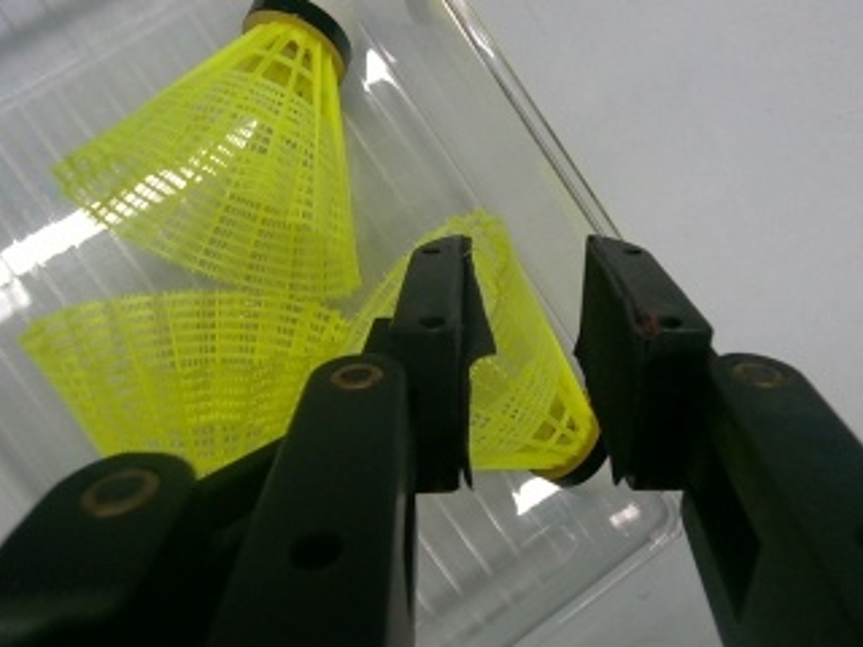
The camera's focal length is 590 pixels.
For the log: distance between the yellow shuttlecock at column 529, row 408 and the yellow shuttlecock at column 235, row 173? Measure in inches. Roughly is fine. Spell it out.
three inches
